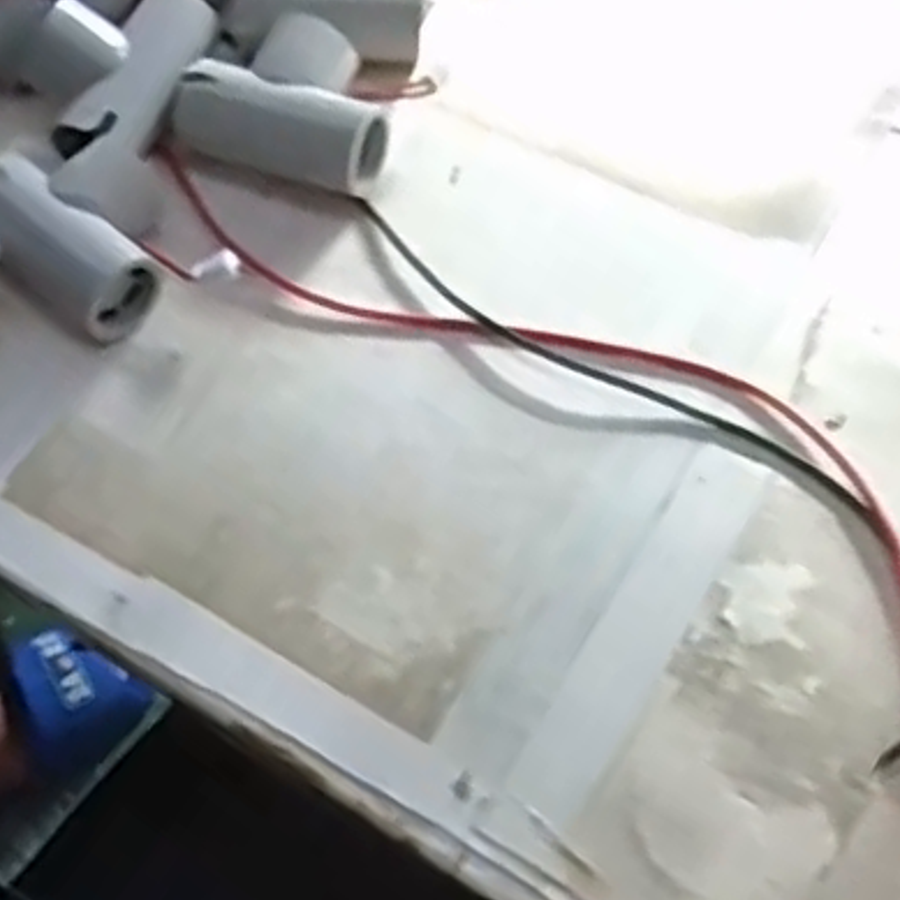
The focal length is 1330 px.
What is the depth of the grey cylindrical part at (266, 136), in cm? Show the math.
Endpoints: (173, 99), (385, 156)
Real span: about 8.0 cm
Span in the image = sqrt((385 - 173)^2 + (156 - 99)^2) = 220 px
Depth = focal length * real span / span in the image = 1330 * 8.0 / 220 = 48.4 cm
